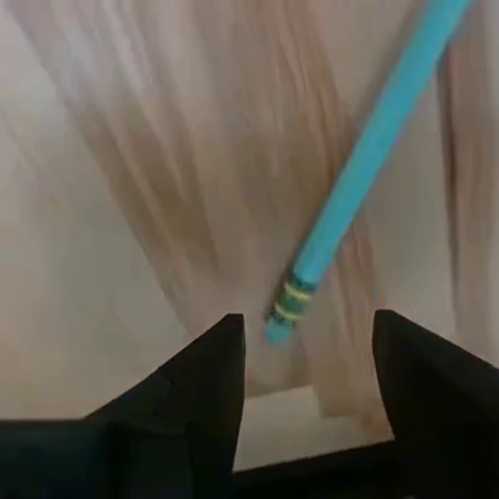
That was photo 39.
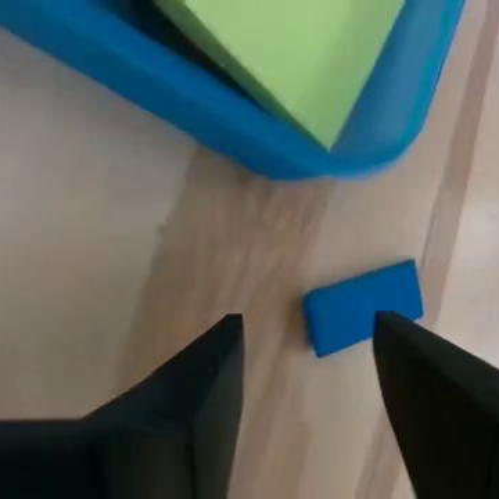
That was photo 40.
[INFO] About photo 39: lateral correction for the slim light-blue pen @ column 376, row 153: right
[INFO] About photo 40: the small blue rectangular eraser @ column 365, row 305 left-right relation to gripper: right
